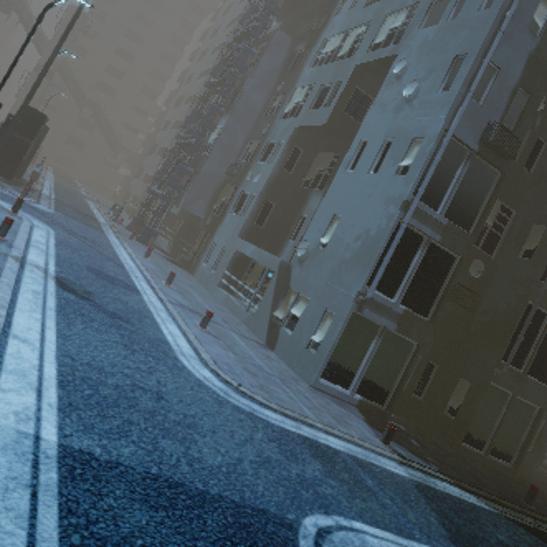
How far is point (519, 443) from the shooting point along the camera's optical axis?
19.9 meters

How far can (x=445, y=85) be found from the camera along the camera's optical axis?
16515 mm

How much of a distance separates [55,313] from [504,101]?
14398mm

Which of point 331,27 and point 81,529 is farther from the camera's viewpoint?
point 331,27

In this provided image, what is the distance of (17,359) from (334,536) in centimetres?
470

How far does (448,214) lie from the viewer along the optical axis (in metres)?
16.6

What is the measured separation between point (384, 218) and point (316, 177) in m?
9.07

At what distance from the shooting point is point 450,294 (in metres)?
18.7

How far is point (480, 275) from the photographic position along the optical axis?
762 inches

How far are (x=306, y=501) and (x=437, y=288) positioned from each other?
1063cm

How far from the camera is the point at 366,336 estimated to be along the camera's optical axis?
16425mm

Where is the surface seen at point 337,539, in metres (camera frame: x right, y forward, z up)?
(0.79, 7.32, -3.28)

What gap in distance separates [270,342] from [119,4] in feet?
232

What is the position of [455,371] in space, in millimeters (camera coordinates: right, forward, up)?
(6304, 19651, -3220)

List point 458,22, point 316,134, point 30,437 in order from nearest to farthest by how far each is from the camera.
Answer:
point 30,437
point 458,22
point 316,134

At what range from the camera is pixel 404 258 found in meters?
16.3

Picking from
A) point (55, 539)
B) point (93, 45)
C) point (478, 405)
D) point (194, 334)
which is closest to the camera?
point (55, 539)

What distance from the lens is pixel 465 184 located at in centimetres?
1663

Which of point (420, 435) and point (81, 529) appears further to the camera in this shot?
point (420, 435)

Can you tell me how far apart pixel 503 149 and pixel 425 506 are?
1060 centimetres

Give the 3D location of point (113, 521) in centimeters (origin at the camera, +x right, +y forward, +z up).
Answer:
(-145, 503, -217)

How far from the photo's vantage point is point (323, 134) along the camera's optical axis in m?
24.0

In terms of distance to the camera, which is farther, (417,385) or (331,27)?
(331,27)
